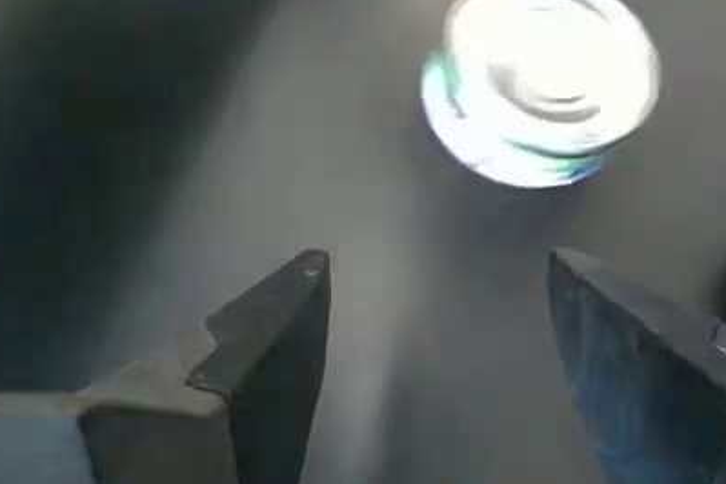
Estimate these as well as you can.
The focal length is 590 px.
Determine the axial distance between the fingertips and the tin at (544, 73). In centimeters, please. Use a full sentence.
The remaining forward travel before the fingers are even with the tin at (544, 73) is 11.1 centimeters.
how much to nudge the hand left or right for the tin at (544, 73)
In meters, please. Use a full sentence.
The off-center distance of the tin at (544, 73) from the gripper centerline is 0.045 meters to the right.
